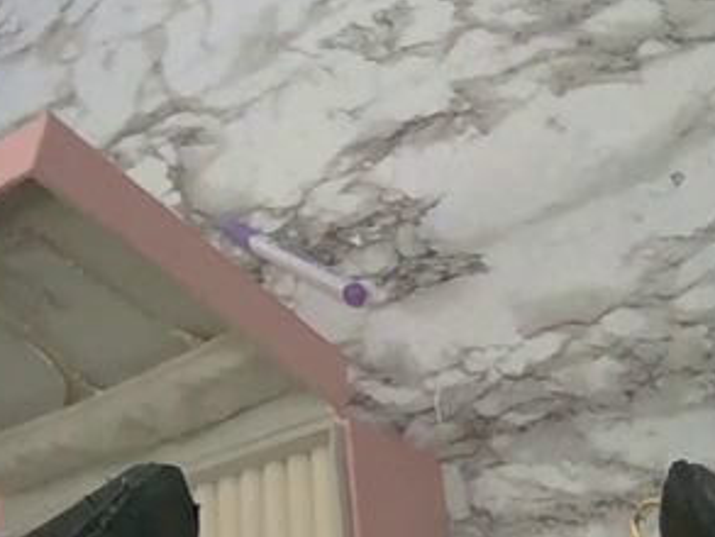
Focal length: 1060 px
<question>What depth does the camera see the point at column 669, row 106 at? Roughly is fine.</question>
<answer>The point at column 669, row 106 has a depth from the camera of 51 centimetres.</answer>
<question>Tell me the distance from the viewpoint to the point at column 240, row 228. Roughly is fine.</question>
<answer>From the look of it, the point at column 240, row 228 is 65 centimetres from the camera.</answer>
<question>I'd like the distance from the camera to the point at column 311, row 64. Roughly is fine.</question>
<answer>The camera is separated from the point at column 311, row 64 by 68 centimetres.</answer>
<question>Can you see whether the point at column 225, row 111 or the point at column 513, row 308 is farther from the camera?</question>
<answer>Of the two, the point at column 225, row 111 and the point at column 513, row 308, the farther is the point at column 225, row 111.</answer>
